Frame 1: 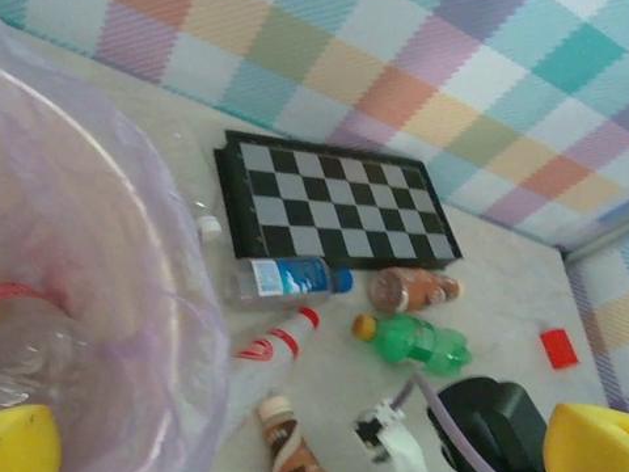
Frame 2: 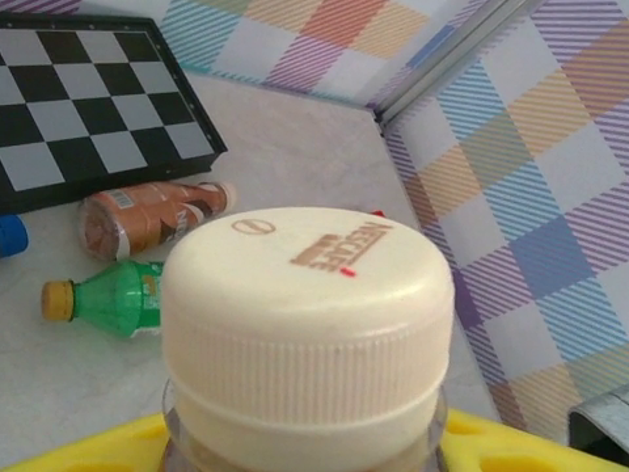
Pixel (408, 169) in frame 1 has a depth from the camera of 82.1 cm.
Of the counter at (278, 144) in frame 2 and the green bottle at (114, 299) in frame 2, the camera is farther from the counter.
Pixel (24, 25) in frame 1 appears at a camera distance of 62.8 cm.
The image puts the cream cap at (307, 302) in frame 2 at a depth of 5.4 cm.
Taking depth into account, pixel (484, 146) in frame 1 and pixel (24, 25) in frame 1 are 67.6 cm apart.
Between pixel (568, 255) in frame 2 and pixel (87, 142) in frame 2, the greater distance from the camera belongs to pixel (568, 255) in frame 2.
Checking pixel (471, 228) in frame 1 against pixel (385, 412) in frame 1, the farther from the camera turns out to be pixel (471, 228) in frame 1.
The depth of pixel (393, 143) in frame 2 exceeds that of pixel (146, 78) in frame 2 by 36.1 cm.
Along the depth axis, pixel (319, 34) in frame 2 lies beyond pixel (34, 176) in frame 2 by 27.9 cm.
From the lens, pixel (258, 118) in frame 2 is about 66.2 cm away.
